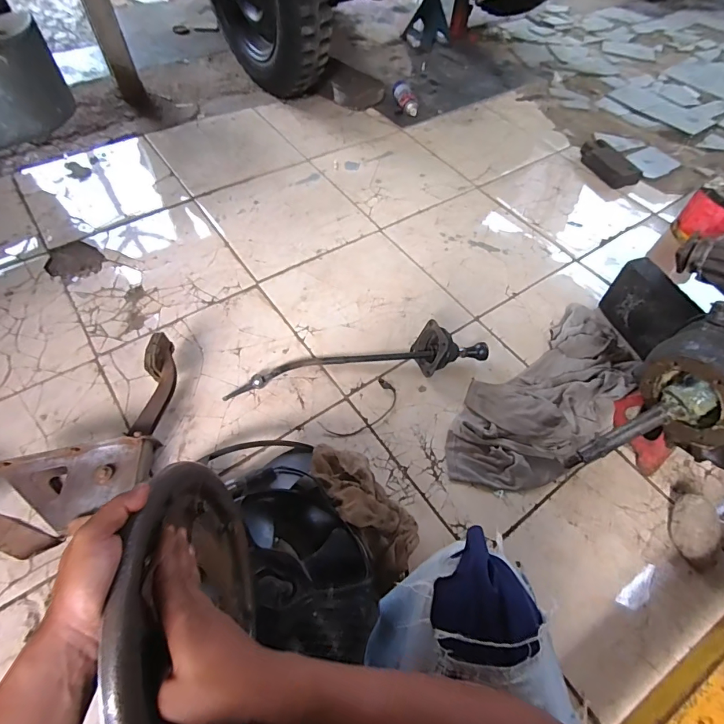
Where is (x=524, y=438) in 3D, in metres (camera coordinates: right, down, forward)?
(0.328, 0.154, 0.841)

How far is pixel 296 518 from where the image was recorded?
0.699m

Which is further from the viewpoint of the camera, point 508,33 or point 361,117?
point 508,33

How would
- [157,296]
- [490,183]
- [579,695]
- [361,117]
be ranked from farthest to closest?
1. [361,117]
2. [490,183]
3. [157,296]
4. [579,695]

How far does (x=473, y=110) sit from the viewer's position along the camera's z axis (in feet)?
5.015

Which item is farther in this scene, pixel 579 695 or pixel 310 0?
pixel 310 0

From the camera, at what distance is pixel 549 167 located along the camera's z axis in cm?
137.3

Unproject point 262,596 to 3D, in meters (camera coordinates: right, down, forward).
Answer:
(-0.135, 0.318, 0.566)

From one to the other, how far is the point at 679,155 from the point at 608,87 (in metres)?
0.442

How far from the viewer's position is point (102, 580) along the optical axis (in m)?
0.300

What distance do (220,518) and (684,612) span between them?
786 mm

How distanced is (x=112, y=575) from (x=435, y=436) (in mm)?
653

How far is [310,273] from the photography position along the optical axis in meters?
1.083

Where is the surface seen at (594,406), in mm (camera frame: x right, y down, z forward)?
(486, 93, 874)

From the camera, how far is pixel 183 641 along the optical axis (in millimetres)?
318

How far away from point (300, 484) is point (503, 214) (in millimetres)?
1001

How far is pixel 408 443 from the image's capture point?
33.71 inches

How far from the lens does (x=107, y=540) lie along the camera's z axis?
0.313m

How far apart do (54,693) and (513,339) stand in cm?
98.0

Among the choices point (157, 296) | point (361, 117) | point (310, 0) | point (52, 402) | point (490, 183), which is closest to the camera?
point (52, 402)

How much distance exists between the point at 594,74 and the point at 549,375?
1.532 meters

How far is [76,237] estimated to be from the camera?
1102mm

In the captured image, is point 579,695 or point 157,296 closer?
point 579,695
